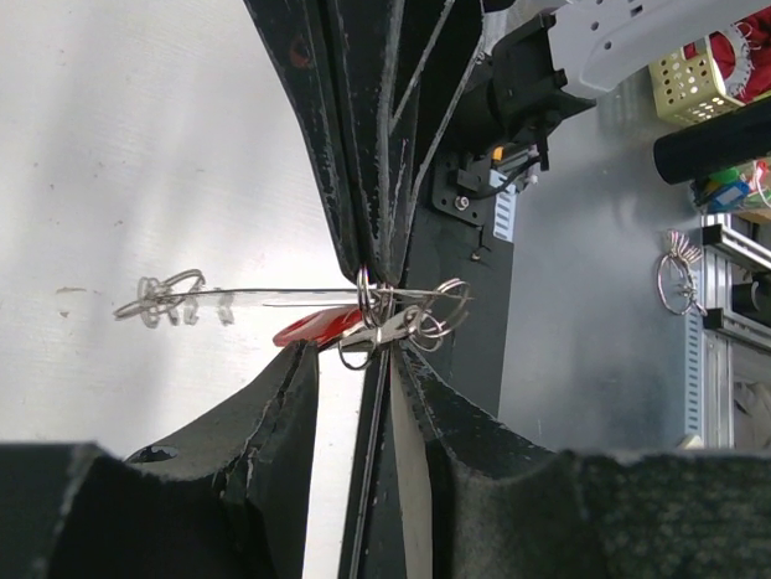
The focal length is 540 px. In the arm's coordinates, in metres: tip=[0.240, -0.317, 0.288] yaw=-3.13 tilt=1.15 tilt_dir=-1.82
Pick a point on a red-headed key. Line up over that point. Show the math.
Red-headed key: pixel (316, 326)
Where the gripper would land: (164, 379)
Error right in the image ≈ -0.007 m (measured in the arm's xy plane; from this camera angle, the point appears right of the landing spot)
Error up in the image ≈ 0.008 m
Image right, in the arm's axes = (cos(yaw), sin(yaw)) = (cos(-3.13), sin(-3.13)) = (-1.000, -0.012)
Image up, in the arm's axes = (-sin(yaw), cos(yaw)) = (0.012, -1.000)
Move = error right * image right + error up * image up = -0.007 * (-1.000, -0.012) + 0.008 * (0.012, -1.000) = (0.007, -0.008) m
Target = tip + move = (0.240, -0.317) + (0.007, -0.008) = (0.247, -0.325) m
Length of the move = sqrt(0.007^2 + (-0.008)^2) = 0.011 m
Lined up to begin with (within 0.02 m)? 0.011 < 0.02, so yes
